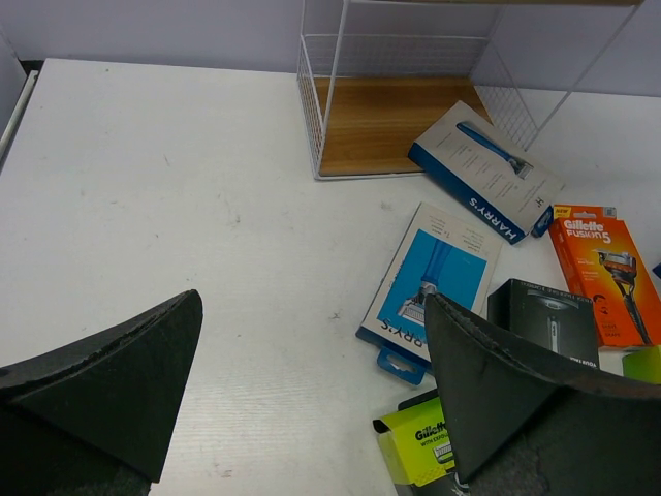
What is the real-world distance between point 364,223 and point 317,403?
0.746 feet

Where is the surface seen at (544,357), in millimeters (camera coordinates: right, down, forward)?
(47, 23, 87)

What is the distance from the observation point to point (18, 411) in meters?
0.06

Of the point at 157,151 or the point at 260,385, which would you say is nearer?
the point at 260,385

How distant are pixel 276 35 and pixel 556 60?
45.5 centimetres

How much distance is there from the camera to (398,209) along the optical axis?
540mm

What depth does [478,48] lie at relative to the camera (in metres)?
0.64

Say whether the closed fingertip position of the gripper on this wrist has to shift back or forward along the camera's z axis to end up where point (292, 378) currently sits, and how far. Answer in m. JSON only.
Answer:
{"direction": "forward", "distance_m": 0.268}

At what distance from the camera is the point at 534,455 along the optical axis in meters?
0.07

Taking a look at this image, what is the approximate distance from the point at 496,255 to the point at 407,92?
30.8 centimetres

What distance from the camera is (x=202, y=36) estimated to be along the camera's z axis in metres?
0.58

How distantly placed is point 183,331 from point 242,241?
1.197ft

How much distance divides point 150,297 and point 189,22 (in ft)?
1.28

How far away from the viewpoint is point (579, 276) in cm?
49.6

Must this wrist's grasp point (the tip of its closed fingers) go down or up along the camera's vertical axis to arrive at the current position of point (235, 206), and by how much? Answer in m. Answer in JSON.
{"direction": "up", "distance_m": 0.075}

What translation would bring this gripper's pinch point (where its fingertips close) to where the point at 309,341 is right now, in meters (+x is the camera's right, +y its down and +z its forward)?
(-0.016, 0.079, 0.290)

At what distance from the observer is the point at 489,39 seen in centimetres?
62.3

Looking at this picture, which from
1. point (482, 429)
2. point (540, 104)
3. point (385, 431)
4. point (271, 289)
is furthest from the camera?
point (540, 104)

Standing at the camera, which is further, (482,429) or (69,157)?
(69,157)

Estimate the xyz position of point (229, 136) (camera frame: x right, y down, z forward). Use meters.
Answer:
(-0.137, -0.160, 0.563)

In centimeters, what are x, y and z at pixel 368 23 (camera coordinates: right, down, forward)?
(5.7, -32.9, 57.8)

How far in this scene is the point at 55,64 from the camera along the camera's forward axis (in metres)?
0.59

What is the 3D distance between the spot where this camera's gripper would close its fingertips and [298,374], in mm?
293

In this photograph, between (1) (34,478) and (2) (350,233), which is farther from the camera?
(2) (350,233)

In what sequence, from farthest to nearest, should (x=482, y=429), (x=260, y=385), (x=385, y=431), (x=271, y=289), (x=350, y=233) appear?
(x=350, y=233), (x=271, y=289), (x=260, y=385), (x=385, y=431), (x=482, y=429)

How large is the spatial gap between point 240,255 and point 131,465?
0.39 meters

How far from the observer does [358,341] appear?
0.45 m
